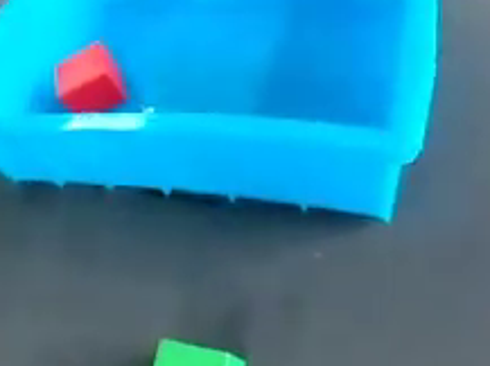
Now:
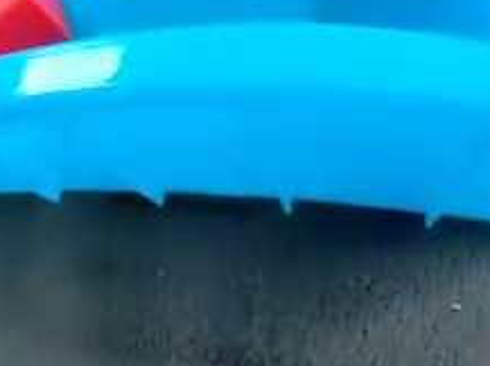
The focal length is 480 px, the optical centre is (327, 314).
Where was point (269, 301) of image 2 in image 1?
[221, 250]
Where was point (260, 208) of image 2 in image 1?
[223, 203]
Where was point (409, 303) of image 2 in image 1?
[294, 254]
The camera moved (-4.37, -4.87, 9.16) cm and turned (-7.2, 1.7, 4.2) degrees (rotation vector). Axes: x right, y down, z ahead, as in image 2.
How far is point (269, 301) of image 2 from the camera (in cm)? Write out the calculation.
In image 1: (221, 250)
Lens distortion: small
Corrected for the turn = (221, 250) rotated by (7.2, -1.7, -4.2) degrees = (196, 195)
Parallax in y = 195 - 301 = -106 px
Pixels from centre = 195 - 314 = -119 px
Depth = (focal length * move down - pixels from centre * move ahead) / parallax = (480 * (-4.87) - (-119) * 9.16) / (-106) = (-2337.6 - (-1090.04)) / (-106) = -1247.56 / (-106) = 11.8 cm
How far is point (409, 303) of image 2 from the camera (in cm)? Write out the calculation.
In image 1: (294, 254)
Lens distortion: small
Corrected for the turn = (294, 254) rotated by (7.2, -1.7, -4.2) degrees = (272, 194)
Parallax in x = 272 - 409 = -137 px
Pixels from centre = 272 - 327 = -55 px
Depth = (focal length * move right - pixels from centre * move ahead) / parallax = (480 * (-4.37) - (-55) * 9.16) / (-137) = (-2097.6 - (-503.8)) / (-137) = -1593.8 / (-137) = 11.6 cm
